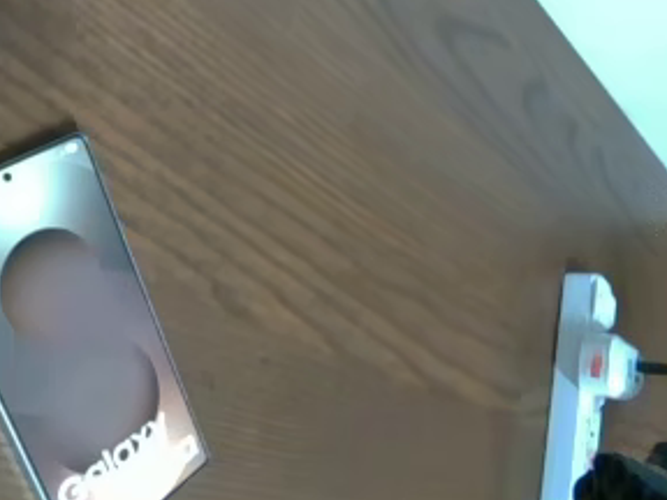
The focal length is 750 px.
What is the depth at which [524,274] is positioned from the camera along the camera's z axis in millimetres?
639

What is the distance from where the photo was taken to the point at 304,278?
0.417 m

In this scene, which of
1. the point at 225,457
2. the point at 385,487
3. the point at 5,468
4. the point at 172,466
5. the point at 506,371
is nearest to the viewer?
the point at 5,468

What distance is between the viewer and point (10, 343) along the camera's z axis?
10.51 inches

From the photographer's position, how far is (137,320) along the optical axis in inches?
12.31

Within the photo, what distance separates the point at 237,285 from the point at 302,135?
0.316 ft

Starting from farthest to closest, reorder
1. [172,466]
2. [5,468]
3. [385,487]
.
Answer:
[385,487] → [172,466] → [5,468]

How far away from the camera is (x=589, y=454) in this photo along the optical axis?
2.186 ft

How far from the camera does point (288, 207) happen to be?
1.334 ft

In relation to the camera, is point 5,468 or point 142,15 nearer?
point 5,468

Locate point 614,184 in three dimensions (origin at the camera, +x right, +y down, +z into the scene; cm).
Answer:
(28.4, -6.8, 81.4)

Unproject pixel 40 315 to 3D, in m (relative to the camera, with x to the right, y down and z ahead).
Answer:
(-0.112, 0.025, 0.276)

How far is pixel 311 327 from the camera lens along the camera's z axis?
0.420m

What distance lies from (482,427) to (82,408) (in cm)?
36.2

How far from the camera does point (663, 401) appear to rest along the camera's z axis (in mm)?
934

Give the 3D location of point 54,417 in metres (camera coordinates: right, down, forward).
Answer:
(-0.108, 0.065, 0.281)

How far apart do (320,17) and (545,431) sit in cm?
41.2

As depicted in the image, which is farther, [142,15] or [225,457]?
[225,457]

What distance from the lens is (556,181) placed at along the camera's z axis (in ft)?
2.281

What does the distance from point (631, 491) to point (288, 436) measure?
1.078 feet

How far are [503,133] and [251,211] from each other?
0.298 meters

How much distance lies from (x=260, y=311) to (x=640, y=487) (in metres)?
0.309

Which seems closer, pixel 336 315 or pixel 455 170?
pixel 336 315
